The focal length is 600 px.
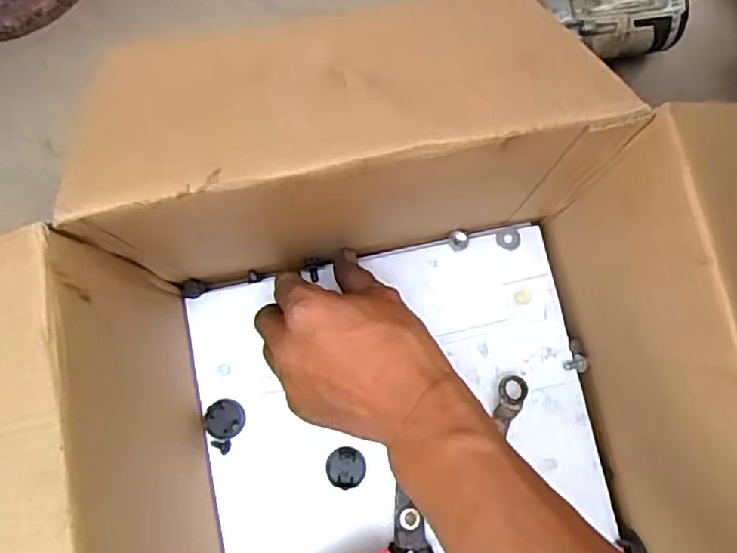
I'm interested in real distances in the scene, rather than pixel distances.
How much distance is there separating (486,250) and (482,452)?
188 millimetres

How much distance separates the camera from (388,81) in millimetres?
299

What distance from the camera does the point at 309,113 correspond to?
0.947 feet

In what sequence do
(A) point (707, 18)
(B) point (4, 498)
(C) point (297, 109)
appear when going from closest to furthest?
1. (B) point (4, 498)
2. (C) point (297, 109)
3. (A) point (707, 18)

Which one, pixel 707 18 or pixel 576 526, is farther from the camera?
pixel 707 18

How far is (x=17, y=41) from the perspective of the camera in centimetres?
51.2

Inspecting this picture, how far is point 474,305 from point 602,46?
0.22m

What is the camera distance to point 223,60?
1.065 ft

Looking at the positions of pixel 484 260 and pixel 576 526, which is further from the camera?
pixel 484 260

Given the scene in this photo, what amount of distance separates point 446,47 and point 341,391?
19.2cm

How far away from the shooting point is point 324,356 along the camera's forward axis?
0.33 meters

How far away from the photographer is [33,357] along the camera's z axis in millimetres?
252

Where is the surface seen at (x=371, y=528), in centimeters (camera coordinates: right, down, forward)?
(0.2, 16.9, 40.5)

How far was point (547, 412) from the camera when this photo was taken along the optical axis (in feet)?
1.37

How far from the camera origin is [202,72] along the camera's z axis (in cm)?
32.2

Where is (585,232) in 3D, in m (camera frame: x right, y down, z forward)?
(0.138, -0.028, 0.381)

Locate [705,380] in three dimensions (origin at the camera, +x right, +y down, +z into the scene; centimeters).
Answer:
(15.5, 4.8, 27.4)

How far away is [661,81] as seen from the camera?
500 mm

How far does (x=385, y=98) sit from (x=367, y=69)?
2.8 cm

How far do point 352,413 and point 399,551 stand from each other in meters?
0.12

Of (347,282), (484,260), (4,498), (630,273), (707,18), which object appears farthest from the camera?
(707,18)

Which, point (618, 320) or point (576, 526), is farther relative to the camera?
point (618, 320)

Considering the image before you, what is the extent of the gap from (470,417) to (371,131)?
146mm
